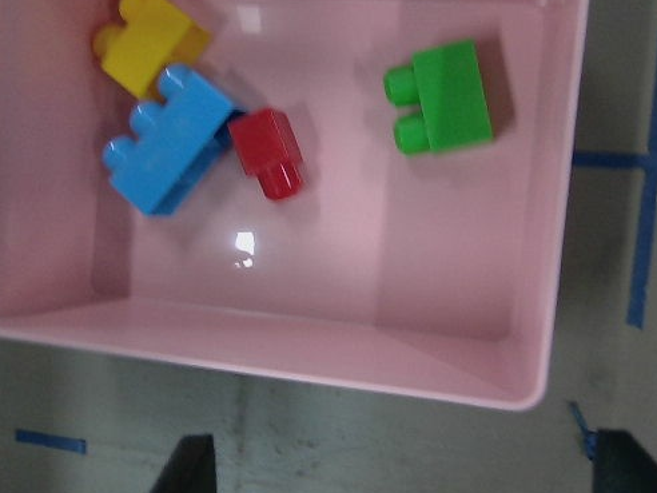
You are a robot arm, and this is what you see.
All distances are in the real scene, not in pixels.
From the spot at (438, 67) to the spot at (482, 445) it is 24.5 centimetres.
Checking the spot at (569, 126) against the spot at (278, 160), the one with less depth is the spot at (569, 126).
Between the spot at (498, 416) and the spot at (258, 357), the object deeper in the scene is the spot at (498, 416).
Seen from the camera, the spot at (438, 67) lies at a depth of 36.6 centimetres.
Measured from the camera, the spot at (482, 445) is 41.1 centimetres away.
